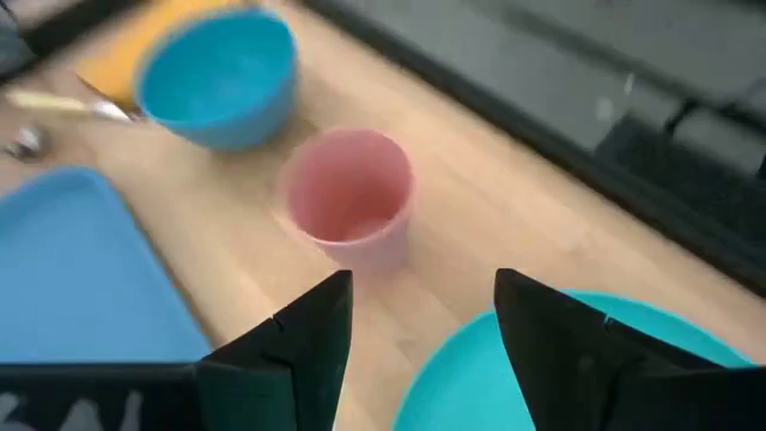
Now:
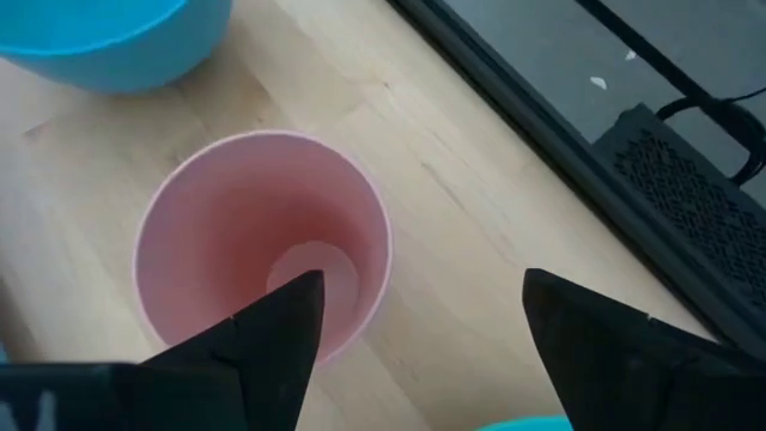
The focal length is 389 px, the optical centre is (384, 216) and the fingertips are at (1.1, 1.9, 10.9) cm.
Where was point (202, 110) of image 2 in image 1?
[285, 154]
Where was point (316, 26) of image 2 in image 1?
[351, 90]
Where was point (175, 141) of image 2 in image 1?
[269, 176]
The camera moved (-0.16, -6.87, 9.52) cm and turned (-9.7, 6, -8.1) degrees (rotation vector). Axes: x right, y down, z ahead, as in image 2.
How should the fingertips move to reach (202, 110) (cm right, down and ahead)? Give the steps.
Match in image 1: (285, 154)
Lens distortion: small
With the camera's turn undone = (285, 154) rotated by (9.7, -6, 8.1) degrees = (250, 63)
Parallax in x = 250 - 202 = 48 px
Pixels from centre = 250 - 384 = -134 px
Depth = (focal length * move right - pixels from centre * move ahead) / parallax = (389 * (-0.16) - (-134) * 9.52) / 48 = (-62.24 - (-1275.68)) / 48 = 1213.44 / 48 = 25.3 cm
Right of the camera = (x - centre x) * depth / focal length = (202 - 384) * 25.3 / 389 = -11.8 cm
Down from the camera = (y - centre y) * depth / focal length = (110 - 216) * 25.3 / 389 = -6.9 cm
From the fingertips = (right, down, depth) - fingertips = (-11.8, -6.9, 25.3) - (1.1, 1.9, 10.9) = (-12.9, -8.8, 14.4) cm
Would the fingertips close on that exact spot? no
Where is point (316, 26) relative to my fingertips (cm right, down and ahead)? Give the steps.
Match in image 1: (351, 90)
Lens distortion: small
With the camera's turn undone = (351, 90) rotated by (9.7, -6, 8.1) degrees = (330, 3)
Parallax in y = 3 - 26 = -23 px
Pixels from centre = 3 - 216 = -213 px
Depth = (focal length * move down - pixels from centre * move ahead) / parallax = (389 * (-6.87) - (-213) * 9.52) / (-23) = (-2672.43 - (-2027.76)) / (-23) = -644.67 / (-23) = 28.0 cm
Right of the camera = (x - centre x) * depth / focal length = (316 - 384) * 28.0 / 389 = -4.9 cm
Down from the camera = (y - centre y) * depth / focal length = (26 - 216) * 28.0 / 389 = -13.7 cm
From the fingertips = (right, down, depth) - fingertips = (-4.9, -13.7, 28.0) - (1.1, 1.9, 10.9) = (-6.0, -15.6, 17.1) cm
Would the fingertips close on that exact spot? no
